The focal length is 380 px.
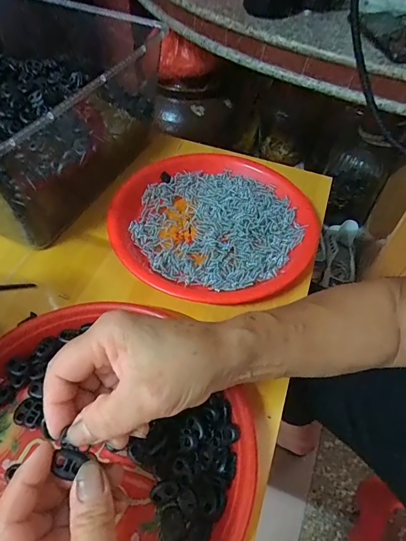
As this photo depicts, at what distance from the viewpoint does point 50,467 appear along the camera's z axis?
203 millimetres

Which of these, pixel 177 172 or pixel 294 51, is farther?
pixel 294 51

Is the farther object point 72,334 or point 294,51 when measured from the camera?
point 294,51

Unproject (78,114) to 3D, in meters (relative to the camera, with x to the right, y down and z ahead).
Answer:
(-0.147, -0.185, 0.446)

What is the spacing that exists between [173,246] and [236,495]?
24.6cm

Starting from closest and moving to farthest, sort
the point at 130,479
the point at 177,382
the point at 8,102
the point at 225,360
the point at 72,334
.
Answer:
1. the point at 177,382
2. the point at 225,360
3. the point at 130,479
4. the point at 72,334
5. the point at 8,102

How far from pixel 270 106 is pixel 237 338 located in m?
0.895

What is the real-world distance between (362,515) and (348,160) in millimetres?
816

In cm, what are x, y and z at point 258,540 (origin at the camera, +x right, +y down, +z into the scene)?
(10.1, 48.9, 68.0)

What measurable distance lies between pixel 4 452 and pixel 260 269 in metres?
0.276

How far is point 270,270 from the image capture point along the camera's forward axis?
397 mm

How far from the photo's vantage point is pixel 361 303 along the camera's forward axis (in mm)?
312

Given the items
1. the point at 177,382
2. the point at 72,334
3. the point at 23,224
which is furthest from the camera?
the point at 23,224

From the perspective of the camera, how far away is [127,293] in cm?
38.1

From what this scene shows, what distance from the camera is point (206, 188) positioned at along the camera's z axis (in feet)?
1.562

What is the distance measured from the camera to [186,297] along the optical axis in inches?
14.14

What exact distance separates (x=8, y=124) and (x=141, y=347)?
0.340 m

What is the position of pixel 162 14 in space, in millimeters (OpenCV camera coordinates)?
(-77, -491, 720)

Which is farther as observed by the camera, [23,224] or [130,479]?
[23,224]

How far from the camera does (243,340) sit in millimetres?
237

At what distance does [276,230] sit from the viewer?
43.6cm

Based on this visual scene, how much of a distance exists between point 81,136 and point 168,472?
0.352 m

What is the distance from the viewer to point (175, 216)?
1.473ft
